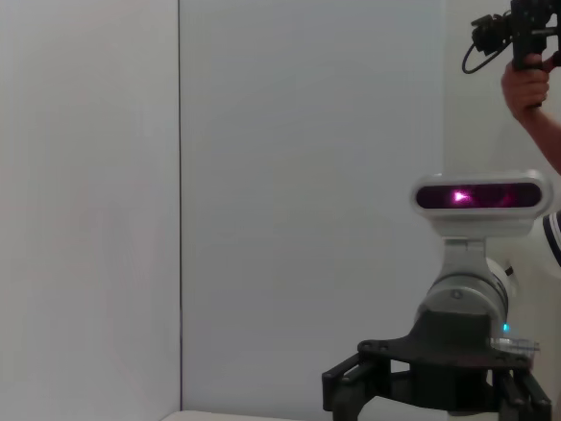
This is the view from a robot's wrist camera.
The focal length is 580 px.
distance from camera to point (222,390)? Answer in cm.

88.4 centimeters

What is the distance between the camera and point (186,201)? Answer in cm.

91.5 centimeters

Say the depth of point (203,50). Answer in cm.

92.8 centimeters

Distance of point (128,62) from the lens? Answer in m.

0.784 meters

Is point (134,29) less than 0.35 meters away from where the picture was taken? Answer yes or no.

No

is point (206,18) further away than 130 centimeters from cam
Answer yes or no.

No

